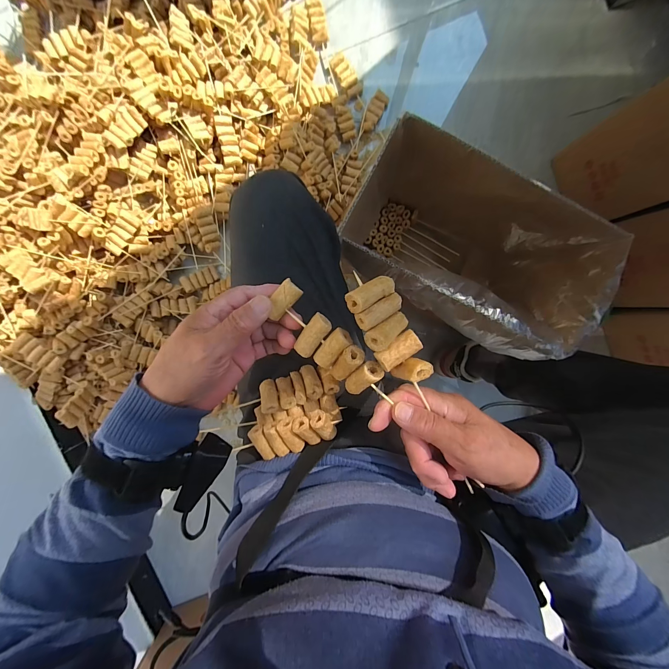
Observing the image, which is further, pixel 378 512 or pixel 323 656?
pixel 378 512

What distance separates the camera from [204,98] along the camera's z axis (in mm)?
607

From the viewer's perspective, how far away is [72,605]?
0.720 ft

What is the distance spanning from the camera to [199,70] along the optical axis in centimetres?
61.1

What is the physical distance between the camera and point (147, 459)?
0.242 metres

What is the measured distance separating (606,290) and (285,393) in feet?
1.517

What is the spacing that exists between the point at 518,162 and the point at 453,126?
0.600 ft

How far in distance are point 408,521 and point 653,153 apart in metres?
0.752

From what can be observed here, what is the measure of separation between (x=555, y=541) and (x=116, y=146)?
2.882ft

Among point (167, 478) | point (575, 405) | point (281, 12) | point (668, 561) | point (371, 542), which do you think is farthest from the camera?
point (668, 561)

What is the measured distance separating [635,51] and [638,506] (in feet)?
3.242

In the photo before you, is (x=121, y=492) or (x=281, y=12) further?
(x=281, y=12)

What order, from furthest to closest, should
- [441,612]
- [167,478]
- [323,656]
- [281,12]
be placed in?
[281,12]
[167,478]
[441,612]
[323,656]

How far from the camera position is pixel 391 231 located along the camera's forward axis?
67.9 centimetres

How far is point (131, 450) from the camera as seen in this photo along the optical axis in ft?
0.756

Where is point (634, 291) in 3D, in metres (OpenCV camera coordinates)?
(0.670, -0.095, 0.662)

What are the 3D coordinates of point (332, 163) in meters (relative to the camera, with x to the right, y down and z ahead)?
(-0.005, -0.396, 0.687)

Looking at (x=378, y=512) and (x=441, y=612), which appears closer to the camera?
(x=441, y=612)

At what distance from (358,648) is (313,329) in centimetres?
20.8

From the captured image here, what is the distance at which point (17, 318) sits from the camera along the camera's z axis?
0.600 metres

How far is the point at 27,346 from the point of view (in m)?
0.589

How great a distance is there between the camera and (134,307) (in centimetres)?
64.6

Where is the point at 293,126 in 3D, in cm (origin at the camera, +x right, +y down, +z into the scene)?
(-8.9, -45.5, 64.7)
